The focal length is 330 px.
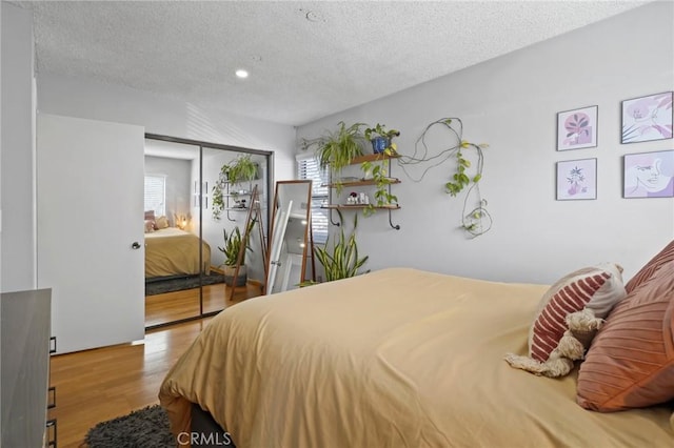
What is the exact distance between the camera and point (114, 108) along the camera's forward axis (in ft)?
10.6

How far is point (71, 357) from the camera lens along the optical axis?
2.81 metres

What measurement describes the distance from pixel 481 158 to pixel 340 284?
5.40ft

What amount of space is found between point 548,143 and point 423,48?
114 cm

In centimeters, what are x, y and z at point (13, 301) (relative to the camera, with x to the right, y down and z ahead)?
(-140, 34, 144)

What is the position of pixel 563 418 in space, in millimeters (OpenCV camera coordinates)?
(520, 445, 763)

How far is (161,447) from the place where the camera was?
175cm

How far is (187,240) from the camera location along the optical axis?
3818 millimetres

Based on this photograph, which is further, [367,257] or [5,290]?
[367,257]

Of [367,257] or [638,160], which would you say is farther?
[367,257]

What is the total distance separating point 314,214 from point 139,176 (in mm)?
2024

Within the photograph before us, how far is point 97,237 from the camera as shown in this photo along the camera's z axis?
297 cm

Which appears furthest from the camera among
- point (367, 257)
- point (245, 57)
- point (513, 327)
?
point (367, 257)

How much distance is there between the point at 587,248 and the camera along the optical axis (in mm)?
2238

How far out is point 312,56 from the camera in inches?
104

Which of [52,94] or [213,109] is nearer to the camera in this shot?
[52,94]

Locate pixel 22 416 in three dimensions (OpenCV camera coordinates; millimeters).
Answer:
(-618, 380, 656)

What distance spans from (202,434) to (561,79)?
10.1 feet

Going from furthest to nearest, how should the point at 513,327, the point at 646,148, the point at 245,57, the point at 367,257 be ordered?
1. the point at 367,257
2. the point at 245,57
3. the point at 646,148
4. the point at 513,327

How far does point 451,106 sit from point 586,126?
3.44 ft

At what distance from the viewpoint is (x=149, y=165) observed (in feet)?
11.6

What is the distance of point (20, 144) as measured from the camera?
6.72ft

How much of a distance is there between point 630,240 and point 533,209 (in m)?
0.58
